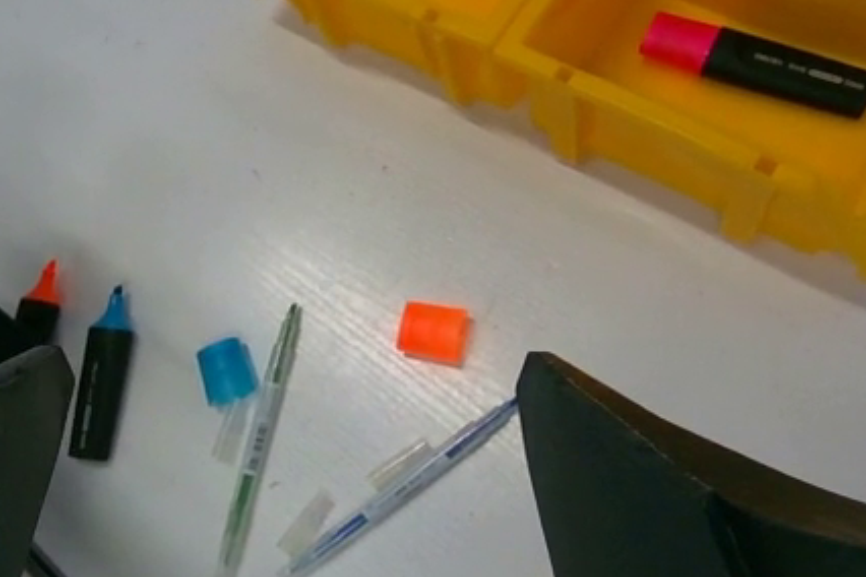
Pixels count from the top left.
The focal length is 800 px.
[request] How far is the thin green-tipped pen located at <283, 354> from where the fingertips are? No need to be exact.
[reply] About 0.28 meters.
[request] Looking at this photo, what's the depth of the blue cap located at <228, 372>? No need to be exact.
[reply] About 0.42 meters.
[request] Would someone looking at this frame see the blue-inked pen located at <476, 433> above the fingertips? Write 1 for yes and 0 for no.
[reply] 0.
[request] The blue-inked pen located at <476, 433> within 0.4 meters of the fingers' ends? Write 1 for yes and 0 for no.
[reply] 1
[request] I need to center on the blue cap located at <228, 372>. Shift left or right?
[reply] Left.
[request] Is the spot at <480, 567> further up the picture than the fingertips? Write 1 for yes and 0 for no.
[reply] 0.
